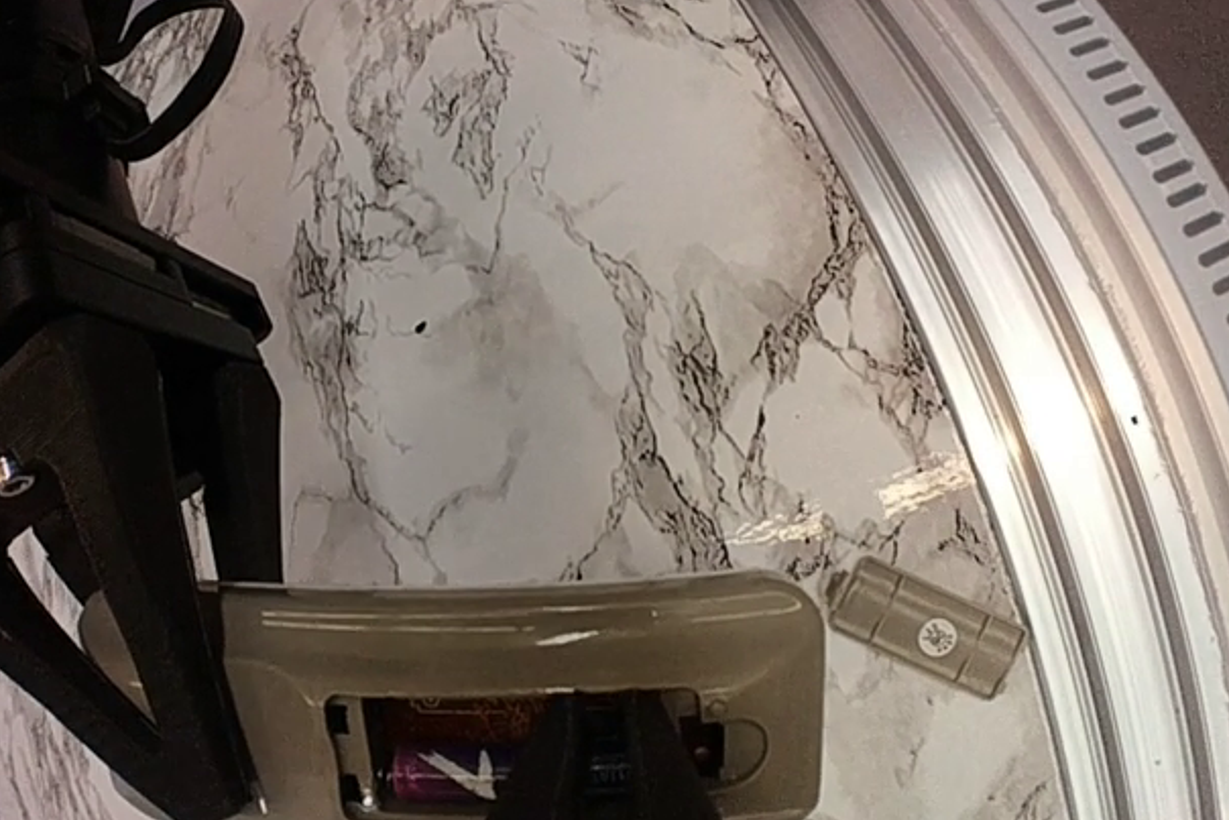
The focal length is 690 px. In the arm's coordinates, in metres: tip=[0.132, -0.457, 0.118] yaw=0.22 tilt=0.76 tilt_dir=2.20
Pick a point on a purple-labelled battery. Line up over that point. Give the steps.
Purple-labelled battery: pixel (428, 774)
Going straight down, the gripper lands at: (603, 723)
Error right in the picture ~ -0.026 m
Error up in the picture ~ -0.010 m
Picture right, in the arm's axes = (cos(yaw), sin(yaw)) = (cos(0.22), sin(0.22)) = (0.976, 0.218)
Picture up, in the arm's axes = (-sin(yaw), cos(yaw)) = (-0.218, 0.976)
Move = error right * picture right + error up * picture up = -0.026 * (0.976, 0.218) + (-0.010) * (-0.218, 0.976) = (-0.023, -0.015) m
New position = tip + move = (0.132, -0.457) + (-0.023, -0.015) = (0.109, -0.472) m
Distance to move = sqrt((-0.023)**2 + (-0.015)**2) = 0.027 m
Lined up before the move (within 0.02 m)? 0.027 >= 0.02, so no
